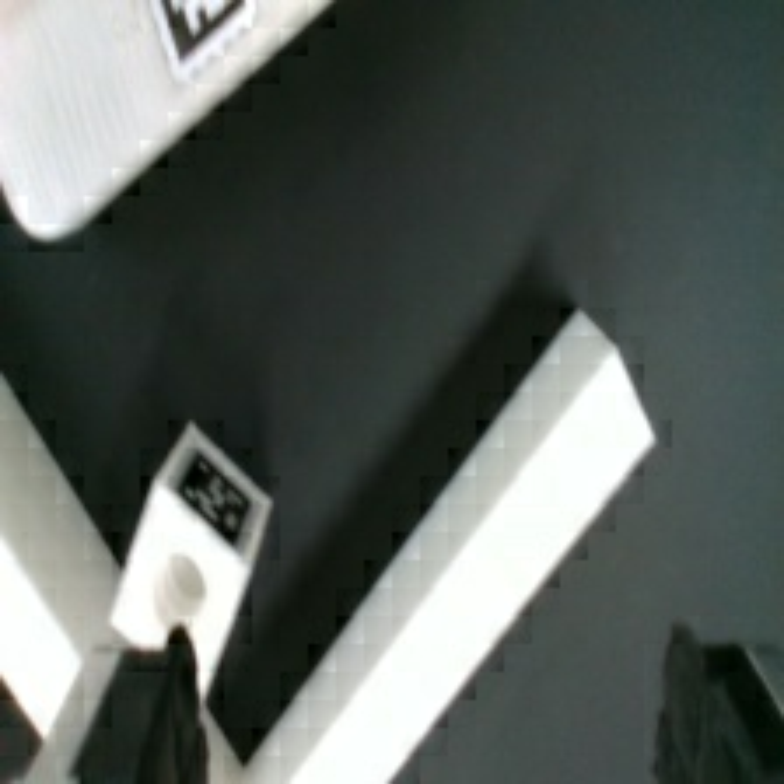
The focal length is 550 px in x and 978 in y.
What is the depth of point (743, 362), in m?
0.187
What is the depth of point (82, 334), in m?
0.178
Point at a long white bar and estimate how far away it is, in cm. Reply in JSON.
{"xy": [558, 449], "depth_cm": 15.6}
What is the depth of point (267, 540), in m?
0.191
